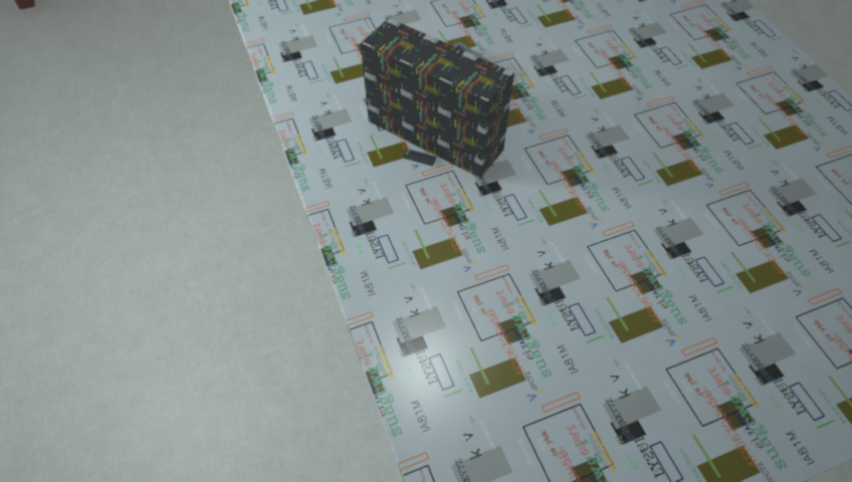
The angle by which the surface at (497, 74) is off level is 0°.
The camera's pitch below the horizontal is 56°.
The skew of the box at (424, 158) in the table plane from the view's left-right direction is 20°.
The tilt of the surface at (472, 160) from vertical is 0°.
